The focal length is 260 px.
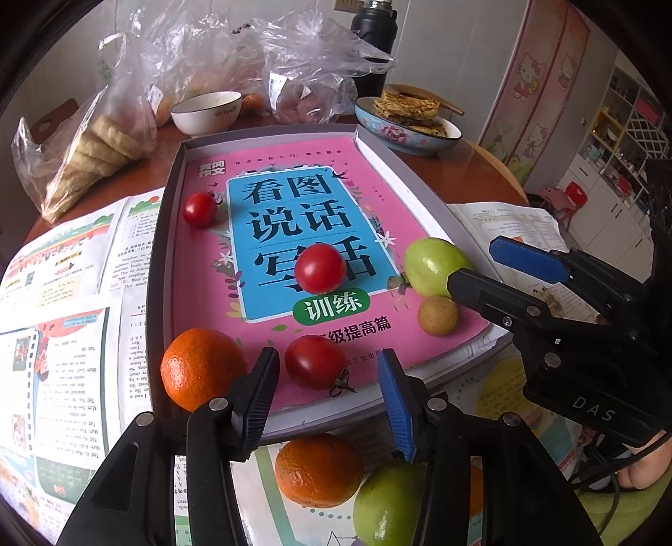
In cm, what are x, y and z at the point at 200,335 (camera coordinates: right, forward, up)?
(-5.8, 10.5, -2.1)

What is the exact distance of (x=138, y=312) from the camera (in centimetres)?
15.3

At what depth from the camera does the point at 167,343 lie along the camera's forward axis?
0.13 m

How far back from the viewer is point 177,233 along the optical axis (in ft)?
0.60

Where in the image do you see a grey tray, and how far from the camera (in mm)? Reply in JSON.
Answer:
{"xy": [164, 234], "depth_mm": 161}

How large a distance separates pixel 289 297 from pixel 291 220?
0.07 metres

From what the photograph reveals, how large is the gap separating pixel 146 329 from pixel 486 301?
170mm

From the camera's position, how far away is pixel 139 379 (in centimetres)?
12.7

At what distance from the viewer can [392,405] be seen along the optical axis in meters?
0.09

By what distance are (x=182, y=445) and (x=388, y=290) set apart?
0.507 feet

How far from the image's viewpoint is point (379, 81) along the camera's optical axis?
44.4cm

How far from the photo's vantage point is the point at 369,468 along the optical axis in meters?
0.12

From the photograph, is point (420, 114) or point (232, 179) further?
point (420, 114)

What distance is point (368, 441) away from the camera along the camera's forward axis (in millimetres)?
129

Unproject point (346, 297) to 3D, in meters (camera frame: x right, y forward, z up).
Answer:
(0.010, 0.171, -0.007)

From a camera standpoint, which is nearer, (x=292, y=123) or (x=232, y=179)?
(x=232, y=179)

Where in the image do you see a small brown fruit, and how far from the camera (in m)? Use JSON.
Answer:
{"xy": [438, 315], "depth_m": 0.145}

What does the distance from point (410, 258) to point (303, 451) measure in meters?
0.13

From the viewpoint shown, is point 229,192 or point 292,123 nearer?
point 229,192

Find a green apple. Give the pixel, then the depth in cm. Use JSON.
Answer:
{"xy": [435, 264], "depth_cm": 15.4}
